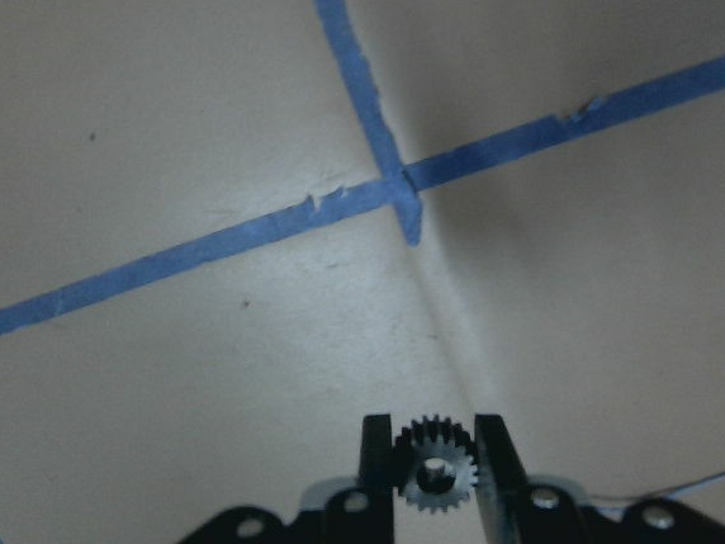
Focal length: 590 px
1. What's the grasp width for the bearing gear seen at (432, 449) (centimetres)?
It measures about 1.6 centimetres.
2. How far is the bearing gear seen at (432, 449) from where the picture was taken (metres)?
Depth: 0.137 metres.
